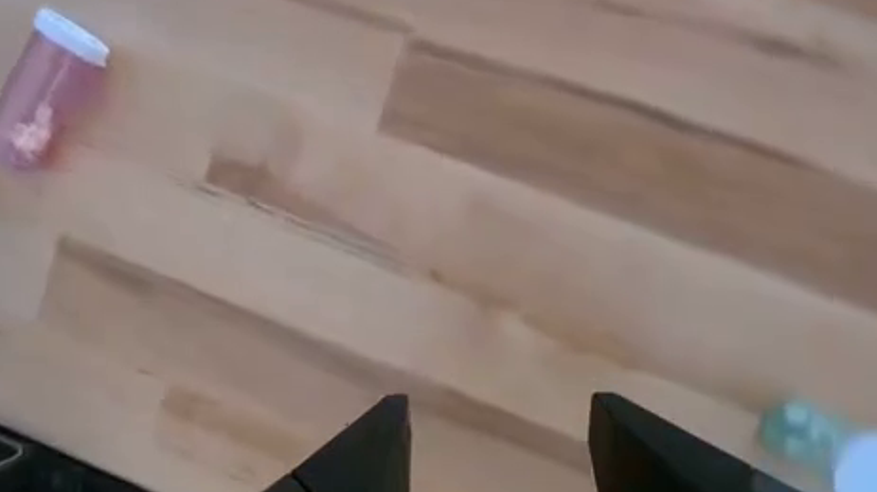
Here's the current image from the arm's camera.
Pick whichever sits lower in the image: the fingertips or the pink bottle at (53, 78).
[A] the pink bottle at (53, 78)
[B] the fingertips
B

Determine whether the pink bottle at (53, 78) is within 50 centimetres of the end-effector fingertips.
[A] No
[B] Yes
B

